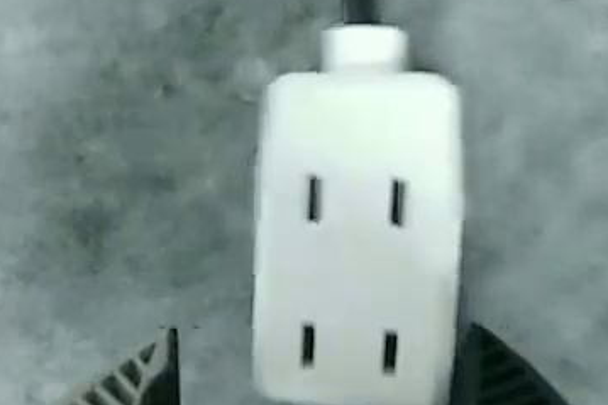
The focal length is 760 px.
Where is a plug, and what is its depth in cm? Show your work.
Position in the image: (358, 168)
Edges: (257, 217), (461, 221)
Size in pixels = sqrt((461 - 257)^2 + (221 - 217)^2) = 204 px
Real size ≈ 3.3 cm
Depth = focal length * real size / size in pixels = 760 * 3.3 / 204 = 12.3 cm
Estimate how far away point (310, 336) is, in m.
0.13
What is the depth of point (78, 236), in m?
0.14
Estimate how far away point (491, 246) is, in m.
0.12
